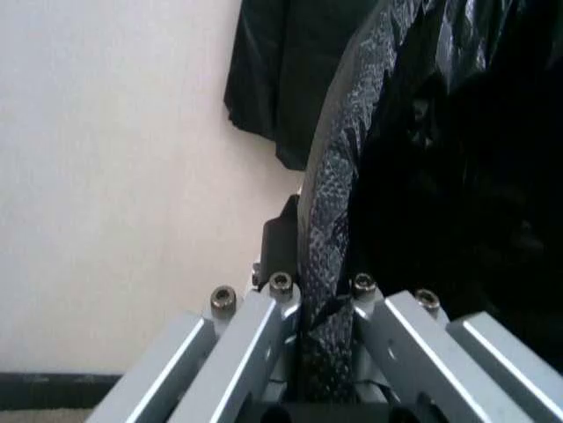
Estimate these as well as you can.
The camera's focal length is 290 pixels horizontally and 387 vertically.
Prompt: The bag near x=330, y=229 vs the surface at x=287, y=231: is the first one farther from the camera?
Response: nope

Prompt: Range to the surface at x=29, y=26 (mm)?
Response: 302 mm

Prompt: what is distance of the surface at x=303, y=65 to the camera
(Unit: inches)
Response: 13.2 in

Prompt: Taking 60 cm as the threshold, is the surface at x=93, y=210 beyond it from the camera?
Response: nope

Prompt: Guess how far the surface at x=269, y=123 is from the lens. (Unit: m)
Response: 0.367 m

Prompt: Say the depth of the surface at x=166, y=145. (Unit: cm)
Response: 37.4 cm

